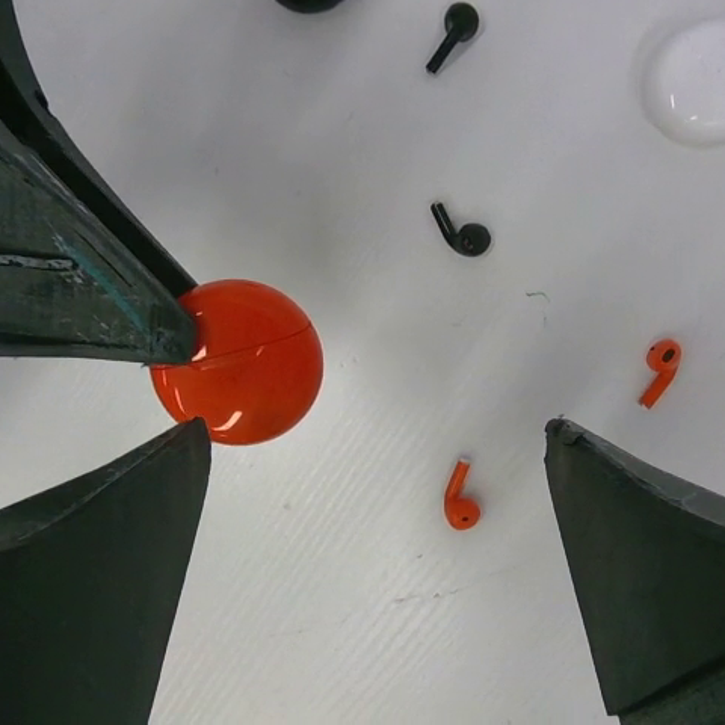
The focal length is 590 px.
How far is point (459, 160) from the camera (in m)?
0.274
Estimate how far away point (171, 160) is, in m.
0.294
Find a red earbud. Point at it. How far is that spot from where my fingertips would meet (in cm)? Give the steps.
Where the fingertips would meet: at (376, 431), depth ≈ 14.9 cm
Red earbud: at (462, 512), depth ≈ 27.4 cm
Forward = object depth − fingertip depth = 27.4 − 14.9 = 12.5 cm
Right of the fingertips ≈ 3.9 cm
Down from the fingertips ≈ 5.2 cm
Distance = √(forward² + right² + down²) = √(12.5² + 3.9² + 5.2²) = 14.1 cm
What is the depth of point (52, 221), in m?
0.139
